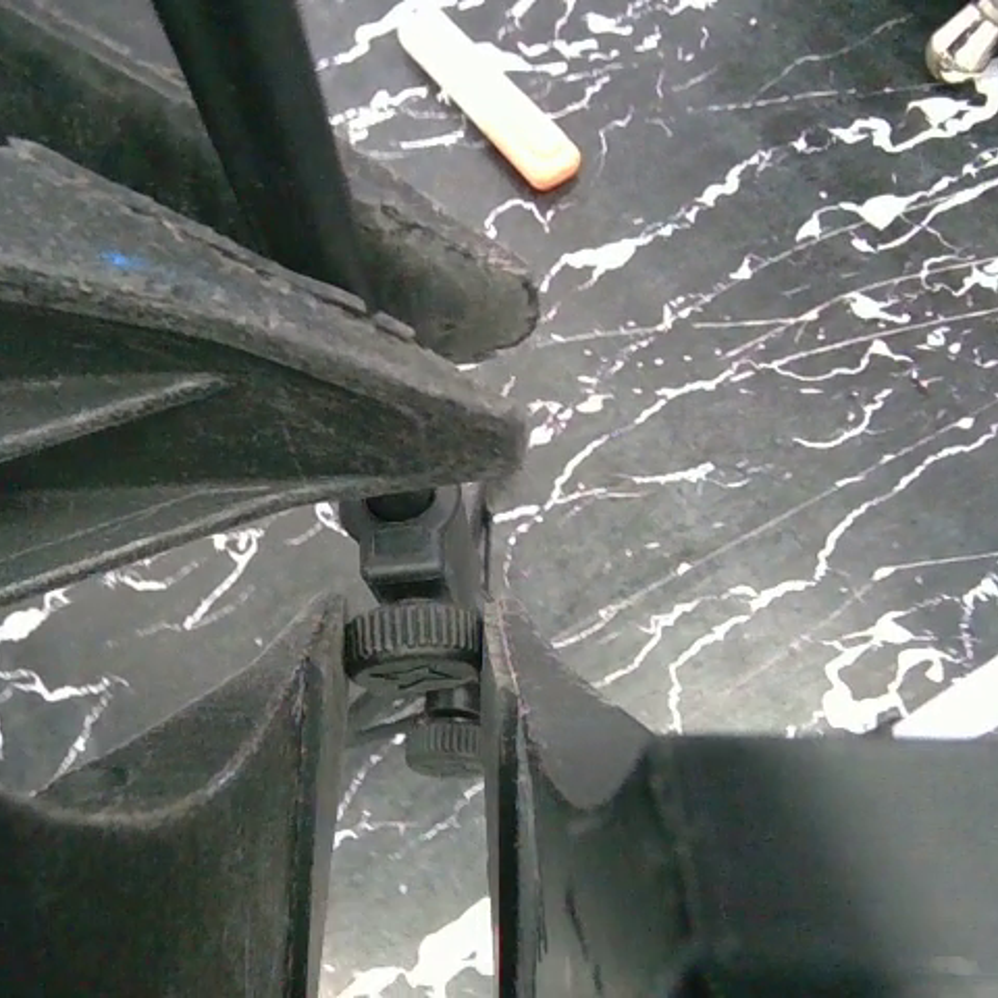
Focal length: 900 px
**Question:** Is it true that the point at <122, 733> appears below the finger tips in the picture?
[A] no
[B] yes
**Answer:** B

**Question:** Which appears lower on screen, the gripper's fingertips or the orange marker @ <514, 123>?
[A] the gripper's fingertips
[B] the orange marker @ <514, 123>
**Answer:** A

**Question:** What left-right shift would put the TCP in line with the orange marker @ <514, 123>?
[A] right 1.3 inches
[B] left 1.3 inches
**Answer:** A

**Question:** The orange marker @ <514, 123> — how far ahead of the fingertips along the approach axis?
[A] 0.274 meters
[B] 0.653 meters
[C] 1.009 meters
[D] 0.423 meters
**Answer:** A

